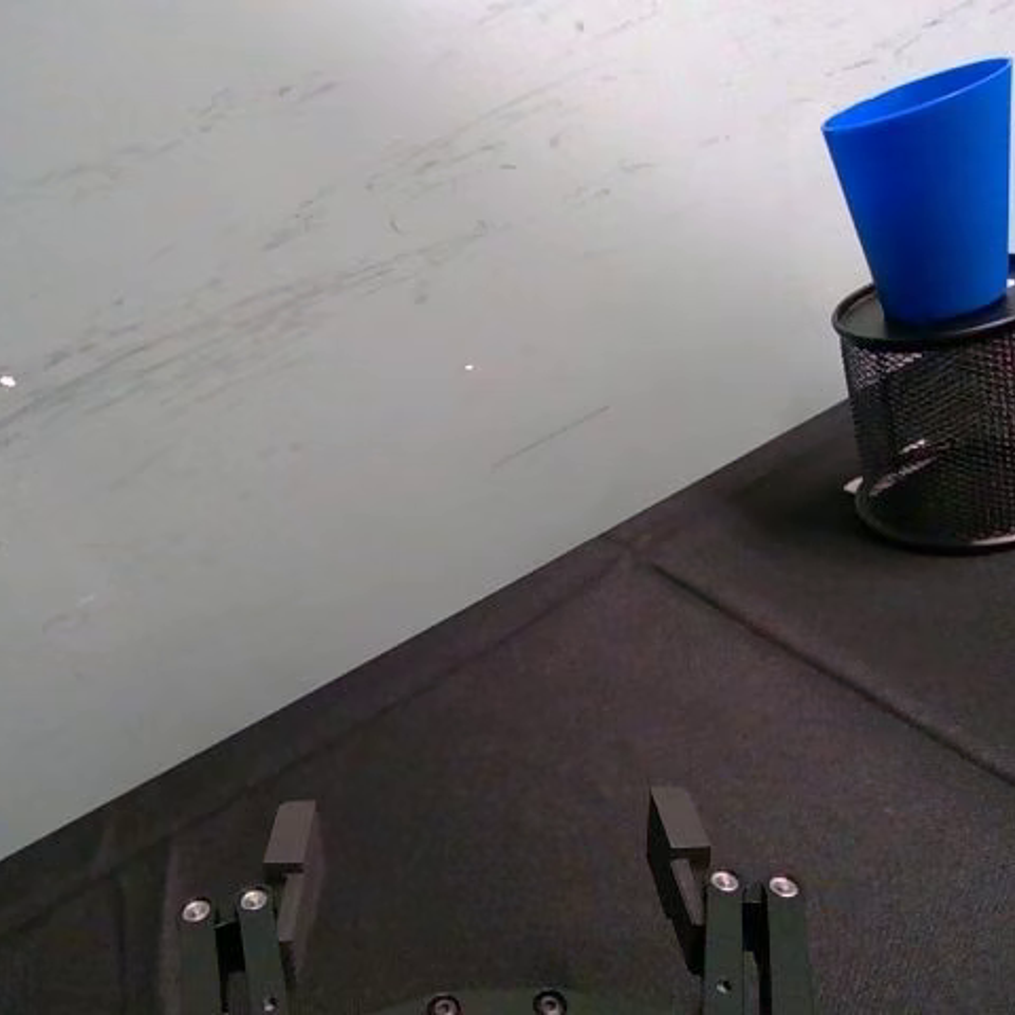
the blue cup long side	9.4 cm
